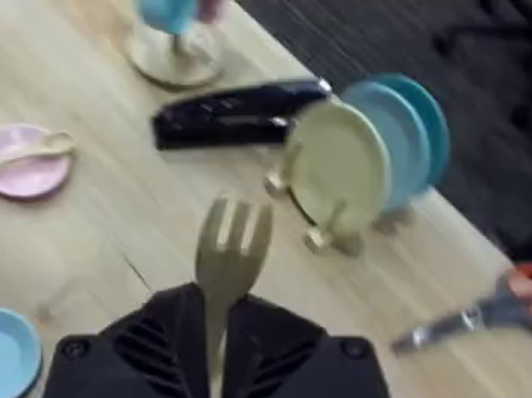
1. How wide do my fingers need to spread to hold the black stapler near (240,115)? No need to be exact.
6 centimetres
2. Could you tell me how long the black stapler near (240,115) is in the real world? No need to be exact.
14 centimetres
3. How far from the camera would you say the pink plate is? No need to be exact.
50 centimetres
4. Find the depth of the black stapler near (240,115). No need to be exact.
53 centimetres
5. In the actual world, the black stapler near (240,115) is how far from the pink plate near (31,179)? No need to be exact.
20 centimetres
